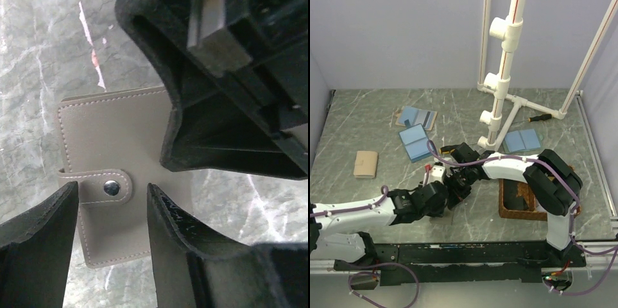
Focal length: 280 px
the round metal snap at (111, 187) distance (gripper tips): 1.2 cm
